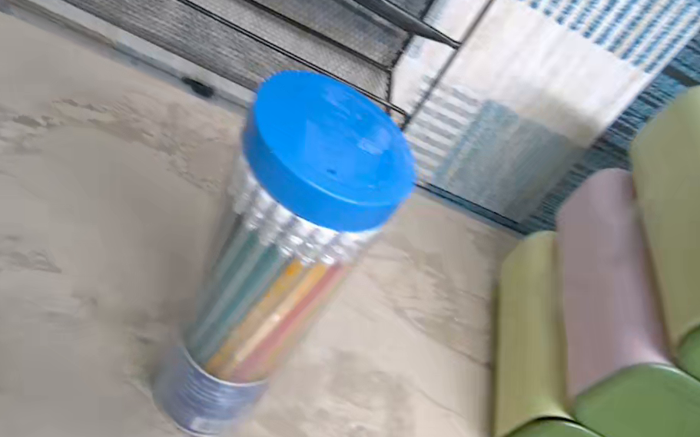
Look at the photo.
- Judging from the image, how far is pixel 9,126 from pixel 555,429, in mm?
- They're about 451 millimeters apart.
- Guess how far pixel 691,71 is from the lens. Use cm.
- Depth: 52.1 centimeters.
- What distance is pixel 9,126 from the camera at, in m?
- It's roughly 0.389 meters from the lens.
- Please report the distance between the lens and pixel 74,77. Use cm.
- About 45.4 centimeters.
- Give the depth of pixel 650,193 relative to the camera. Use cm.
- Roughly 37.5 centimeters.
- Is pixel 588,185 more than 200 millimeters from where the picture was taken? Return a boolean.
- True
